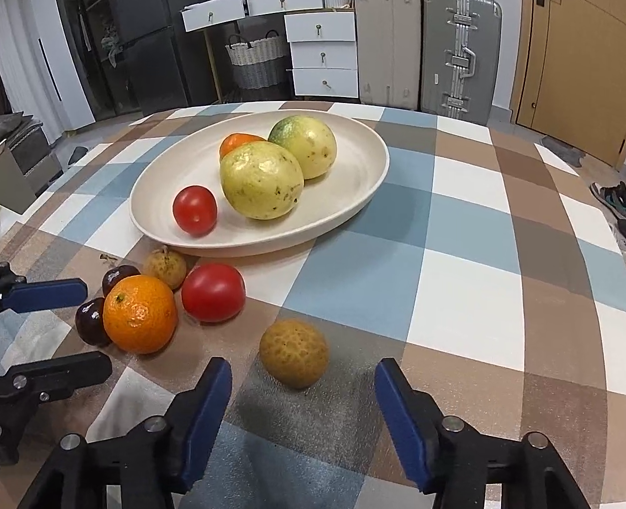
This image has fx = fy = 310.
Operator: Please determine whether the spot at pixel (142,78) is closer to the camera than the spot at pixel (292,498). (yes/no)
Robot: no
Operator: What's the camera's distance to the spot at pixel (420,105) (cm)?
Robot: 157.9 cm
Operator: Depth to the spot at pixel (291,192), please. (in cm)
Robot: 19.7 cm
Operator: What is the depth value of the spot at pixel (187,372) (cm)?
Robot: 14.6 cm
